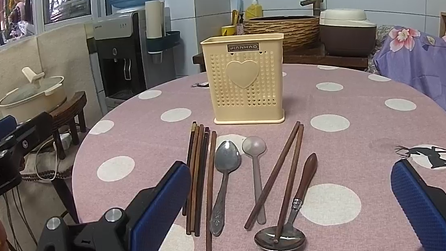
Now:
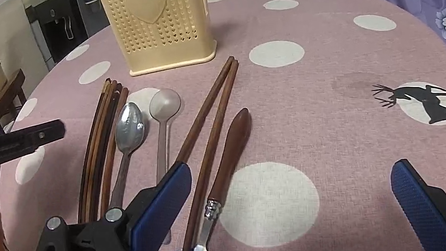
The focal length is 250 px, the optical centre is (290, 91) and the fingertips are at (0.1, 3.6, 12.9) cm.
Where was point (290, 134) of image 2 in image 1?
[342, 170]
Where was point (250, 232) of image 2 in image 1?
[319, 218]
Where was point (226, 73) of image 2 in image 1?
[296, 132]
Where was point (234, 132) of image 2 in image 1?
[308, 166]
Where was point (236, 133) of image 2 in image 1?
[309, 167]
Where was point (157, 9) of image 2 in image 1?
[250, 79]
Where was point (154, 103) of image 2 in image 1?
[245, 144]
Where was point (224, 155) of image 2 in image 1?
[303, 178]
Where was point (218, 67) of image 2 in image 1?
[289, 128]
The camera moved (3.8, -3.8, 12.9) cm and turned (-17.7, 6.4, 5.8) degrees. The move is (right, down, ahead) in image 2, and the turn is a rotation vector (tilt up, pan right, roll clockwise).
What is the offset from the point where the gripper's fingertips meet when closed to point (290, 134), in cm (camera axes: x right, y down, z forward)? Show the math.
In image 1: (342, 170)
Lens distortion: too large to triangulate
Depth: about 20.8 cm
Right of the camera = (x - centre x) * depth / focal length = (290 - 290) * 20.8 / 250 = 0.0 cm
Down from the camera = (y - centre y) * depth / focal length = (134 - 91) * 20.8 / 250 = 3.6 cm
From the fingertips = (right, down, depth) - fingertips = (0.0, 3.6, 20.8) - (0.1, 3.6, 12.9) = (-0.1, 0.0, 7.9) cm
Between the fingers? no
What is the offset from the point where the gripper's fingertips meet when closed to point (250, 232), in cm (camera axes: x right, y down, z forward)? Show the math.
In image 1: (319, 218)
Lens distortion: noticeable, but triangulation still works here
Without the rotation = (319, 218) rotated by (17.7, -6.4, -5.8) degrees = (297, 129)
Disparity in y = 129 - 232 = -103 px
Pixels from centre = 129 - 91 = 38 px
Depth = (focal length * move down - pixels from centre * move ahead) / disparity = (250 * (-3.8) - 38 * 12.9) / (-103) = (-950 - 490.2) / (-103) = -1440.2 / (-103) = 14.0 cm
Right of the camera: about -2.6 cm
Down from the camera: about 9.0 cm
From the fingertips = (right, down, depth) - fingertips = (-2.6, 9.0, 14.0) - (0.1, 3.6, 12.9) = (-2.7, 5.4, 1.1) cm
Between the fingers? no
